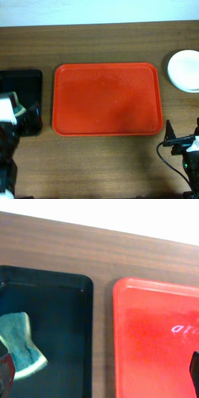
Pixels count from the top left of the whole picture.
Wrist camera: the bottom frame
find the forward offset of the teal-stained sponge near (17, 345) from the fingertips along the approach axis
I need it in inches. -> 5.0 inches
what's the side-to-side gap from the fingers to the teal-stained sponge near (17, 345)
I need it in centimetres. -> left: 12.0 centimetres
